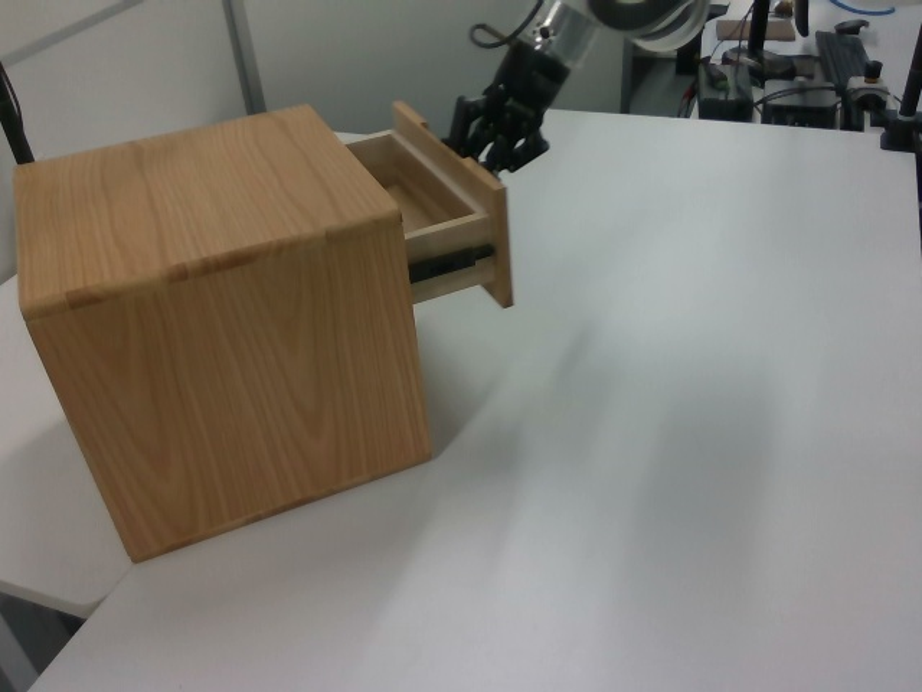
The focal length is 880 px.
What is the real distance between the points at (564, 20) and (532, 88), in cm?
7.8
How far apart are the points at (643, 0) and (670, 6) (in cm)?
2.7
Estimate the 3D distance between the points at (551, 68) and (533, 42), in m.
0.034
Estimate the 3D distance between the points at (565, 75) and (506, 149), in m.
0.106
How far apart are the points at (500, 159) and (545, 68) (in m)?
0.119
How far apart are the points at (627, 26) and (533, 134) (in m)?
0.216
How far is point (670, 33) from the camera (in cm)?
89.2
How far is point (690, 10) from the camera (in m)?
0.875
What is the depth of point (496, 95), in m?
0.991
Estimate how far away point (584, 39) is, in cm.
95.9
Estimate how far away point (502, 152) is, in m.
1.033
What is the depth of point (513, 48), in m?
0.986
